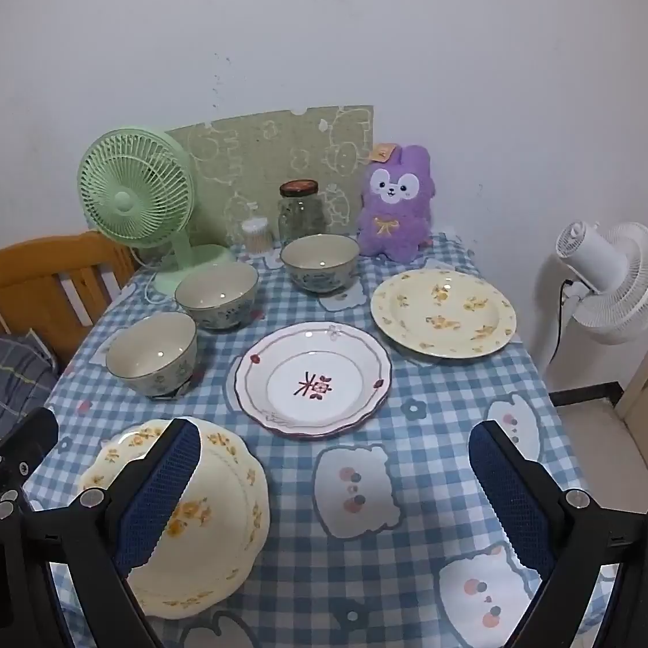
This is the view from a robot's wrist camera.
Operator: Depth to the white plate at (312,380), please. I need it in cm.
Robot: 41.9
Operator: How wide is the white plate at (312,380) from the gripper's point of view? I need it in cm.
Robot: 17.3
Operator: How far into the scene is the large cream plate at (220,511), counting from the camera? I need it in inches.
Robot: 11.3
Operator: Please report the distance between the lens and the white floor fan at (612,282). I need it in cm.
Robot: 56.2
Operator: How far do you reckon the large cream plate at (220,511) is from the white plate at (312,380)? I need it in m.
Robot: 0.189
